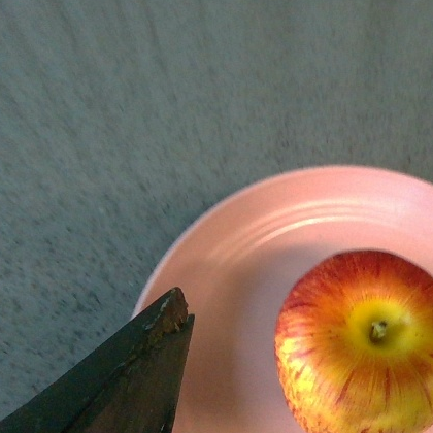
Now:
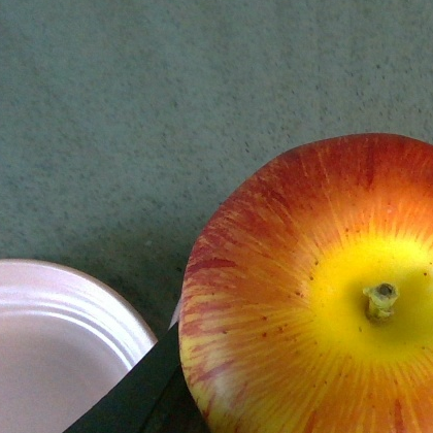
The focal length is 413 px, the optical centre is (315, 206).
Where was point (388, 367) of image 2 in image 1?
moved
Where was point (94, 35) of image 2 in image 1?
[409, 23]
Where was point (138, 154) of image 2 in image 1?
out of view
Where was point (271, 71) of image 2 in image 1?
out of view
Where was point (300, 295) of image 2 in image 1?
moved
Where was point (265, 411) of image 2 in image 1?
moved
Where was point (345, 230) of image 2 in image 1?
moved
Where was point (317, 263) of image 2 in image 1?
moved
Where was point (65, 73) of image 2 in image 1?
[388, 47]
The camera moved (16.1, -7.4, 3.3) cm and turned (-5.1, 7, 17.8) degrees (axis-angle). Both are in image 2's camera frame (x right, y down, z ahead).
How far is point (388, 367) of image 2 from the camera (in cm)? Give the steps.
Match in image 1: it moved, so can't triangulate
Depth ≈ 6.2 cm
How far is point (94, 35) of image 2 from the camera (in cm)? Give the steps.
Match in image 1: (409, 23)
Lens distortion: small
Without the rotation = (409, 23) rotated by (5.1, -7, -17.8) degrees = (293, -33)
Disparity in x = 293 − 94 = 199 px
Pixels from centre = 293 − 315 = -22 px
Depth = (focal length × move right − pixels from centre × move ahead) ÷ disparity = (413 × 16.1 − (-22) × 3.3) ÷ 199 = (6649.3 − (-72.6)) ÷ 199 = 6721.9 ÷ 199 = 33.8 cm
